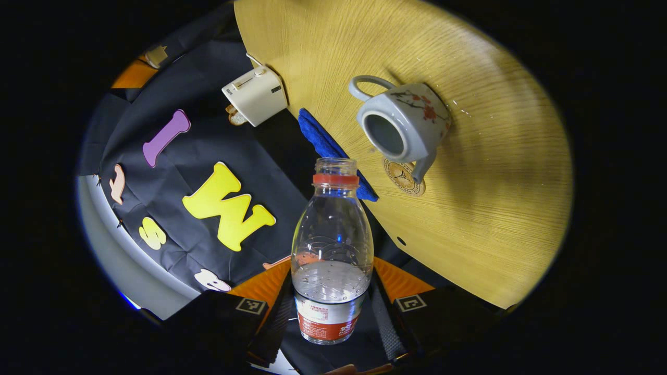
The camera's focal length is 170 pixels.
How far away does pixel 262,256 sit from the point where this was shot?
0.647 metres
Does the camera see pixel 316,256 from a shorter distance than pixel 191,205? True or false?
True
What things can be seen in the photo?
There is a clear bottle, a teapot with painted flowers, a blue cloth-like item, a small white box-like object, colourful cut-out letters on black cloth, and a wooden table.
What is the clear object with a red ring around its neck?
A plastic bottle
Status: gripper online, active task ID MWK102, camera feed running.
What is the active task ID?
MWK102
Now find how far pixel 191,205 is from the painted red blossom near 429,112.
0.837 metres
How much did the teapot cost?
The photo can't show what the teapot cost, so I can't tell.
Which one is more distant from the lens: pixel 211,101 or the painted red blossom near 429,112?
Pixel 211,101
